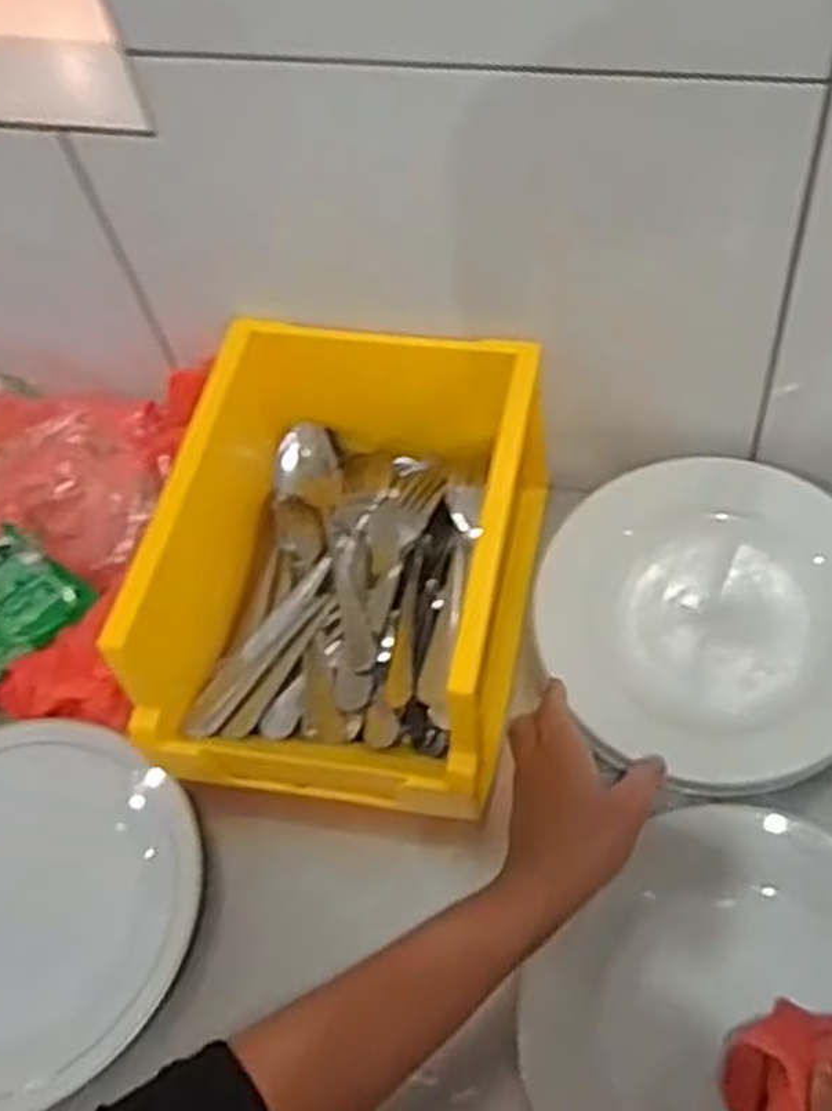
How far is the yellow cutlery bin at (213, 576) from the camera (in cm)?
65.4
